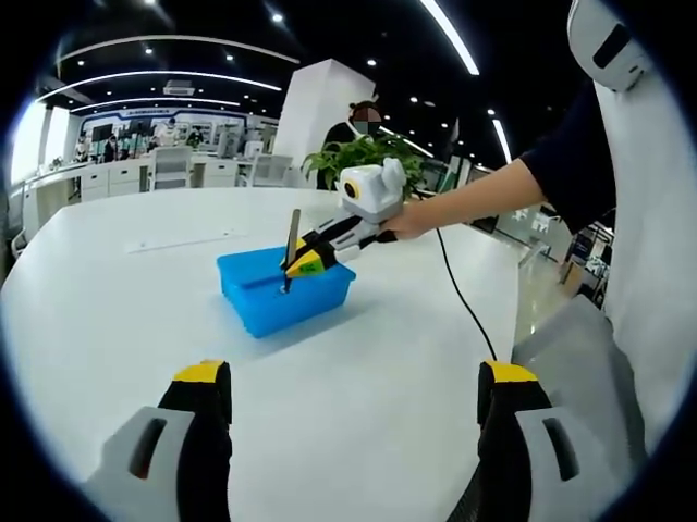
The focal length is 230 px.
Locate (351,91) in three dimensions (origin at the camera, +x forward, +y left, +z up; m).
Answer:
(2.942, 0.033, 2.713)

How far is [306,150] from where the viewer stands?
2.973 meters

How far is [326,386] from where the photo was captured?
0.675 ft

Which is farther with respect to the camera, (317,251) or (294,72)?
(294,72)

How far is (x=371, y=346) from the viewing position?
0.278m

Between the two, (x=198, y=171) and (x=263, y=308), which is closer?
(x=263, y=308)

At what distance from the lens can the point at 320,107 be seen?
2.763 m

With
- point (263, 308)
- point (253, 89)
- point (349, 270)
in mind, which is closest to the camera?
point (263, 308)

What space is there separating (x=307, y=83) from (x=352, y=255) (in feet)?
12.572

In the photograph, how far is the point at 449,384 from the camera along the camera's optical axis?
0.235 meters

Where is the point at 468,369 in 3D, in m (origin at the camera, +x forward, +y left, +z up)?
(0.264, -0.160, -0.149)

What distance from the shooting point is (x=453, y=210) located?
299mm

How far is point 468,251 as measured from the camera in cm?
88.8

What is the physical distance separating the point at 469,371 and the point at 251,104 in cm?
649.2

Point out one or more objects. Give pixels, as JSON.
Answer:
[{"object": "container", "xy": [282, 289]}]

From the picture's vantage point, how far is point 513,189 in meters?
0.248

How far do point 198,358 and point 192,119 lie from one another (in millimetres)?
6247

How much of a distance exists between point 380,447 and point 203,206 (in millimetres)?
768
